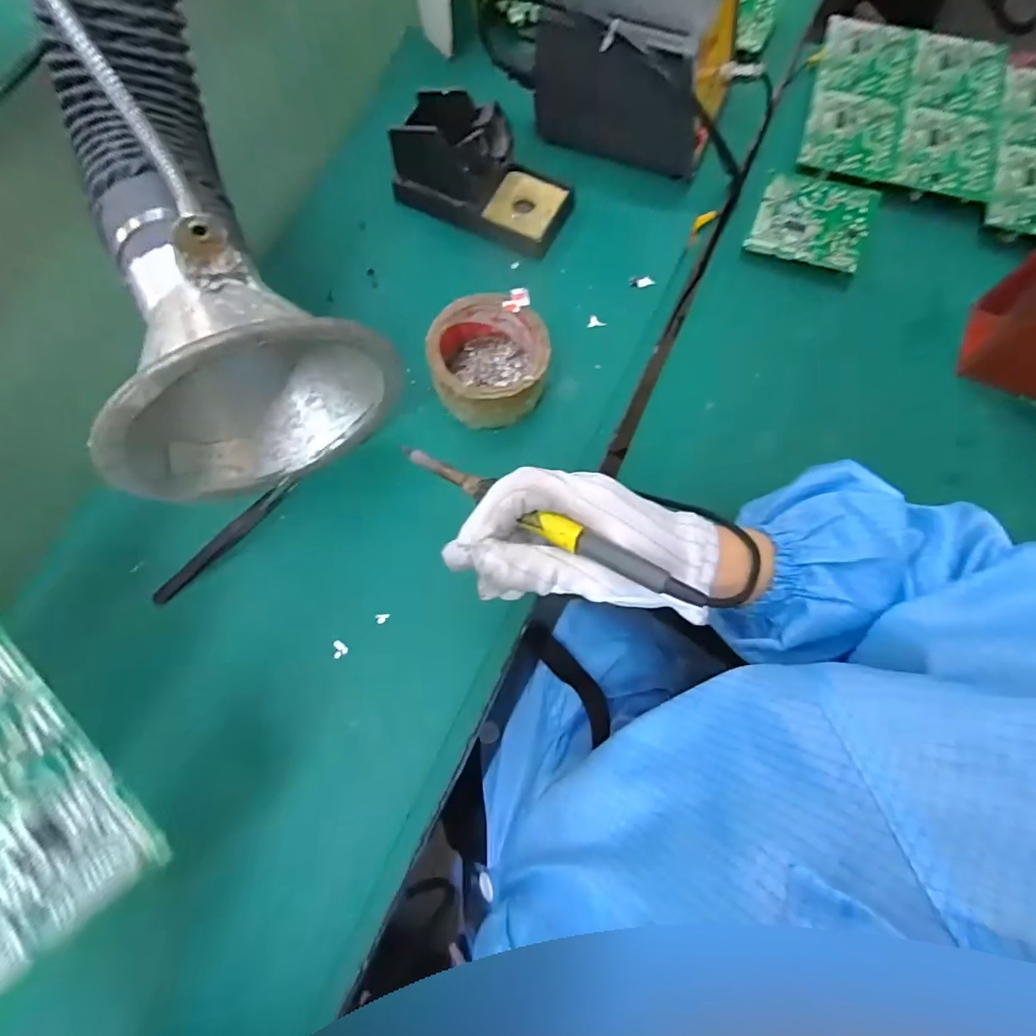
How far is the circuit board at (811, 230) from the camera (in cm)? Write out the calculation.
Opposite edges: (758, 208), (869, 233)
True size ≈ 10.2 cm
Apparent size = sqrt((869 - 758)^2 + (233 - 208)^2) = 114 px
Focal length ≈ 520 px
Depth = focal length * true size / apparent size = 520 * 10.2 / 114 = 46.5 cm
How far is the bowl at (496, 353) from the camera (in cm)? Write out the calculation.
Opposite edges: (488, 293), (488, 429)
True size ≈ 10.4 cm
Apparent size = 429 - 293 = 136 px
Depth = focal length * true size / apparent size = 520 * 10.4 / 136 = 39.8 cm
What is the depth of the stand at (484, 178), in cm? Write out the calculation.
Opposite edges: (389, 130), (573, 206)
True size ≈ 16.9 cm
Apparent size = sqrt((573 - 389)^2 + (206 - 130)^2) = 199 px
Depth = focal length * true size / apparent size = 520 * 16.9 / 199 = 44.2 cm
